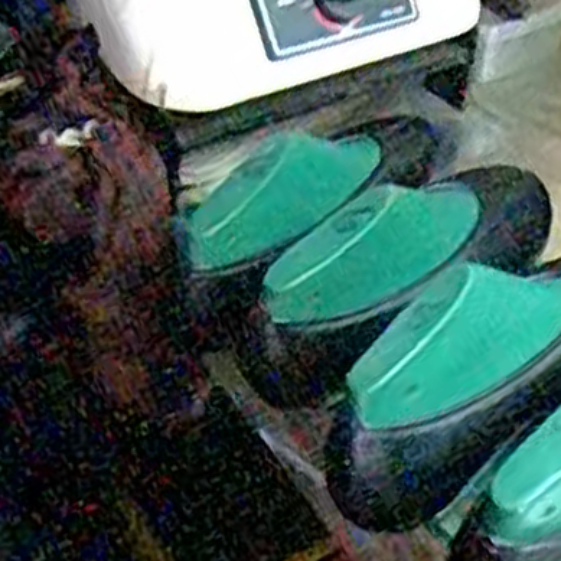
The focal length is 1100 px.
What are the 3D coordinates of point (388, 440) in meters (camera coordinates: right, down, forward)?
(0.049, 0.071, 0.495)

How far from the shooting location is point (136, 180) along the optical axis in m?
0.71

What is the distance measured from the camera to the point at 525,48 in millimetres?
836

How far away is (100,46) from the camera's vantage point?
0.68 meters

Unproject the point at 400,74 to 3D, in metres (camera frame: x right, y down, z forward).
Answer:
(0.084, -0.145, 0.758)

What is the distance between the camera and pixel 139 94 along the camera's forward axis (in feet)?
2.22

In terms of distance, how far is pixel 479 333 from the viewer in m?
0.52

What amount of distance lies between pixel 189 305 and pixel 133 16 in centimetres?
21.6

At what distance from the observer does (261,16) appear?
0.68 m

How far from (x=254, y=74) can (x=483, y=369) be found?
0.27 m

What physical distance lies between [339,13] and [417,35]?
0.217 ft

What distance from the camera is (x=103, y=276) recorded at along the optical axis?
78.2cm

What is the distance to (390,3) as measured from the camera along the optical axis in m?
0.71

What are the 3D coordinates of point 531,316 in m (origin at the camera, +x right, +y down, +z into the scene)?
(0.124, 0.018, 0.536)

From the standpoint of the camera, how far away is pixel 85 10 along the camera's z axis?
2.255ft
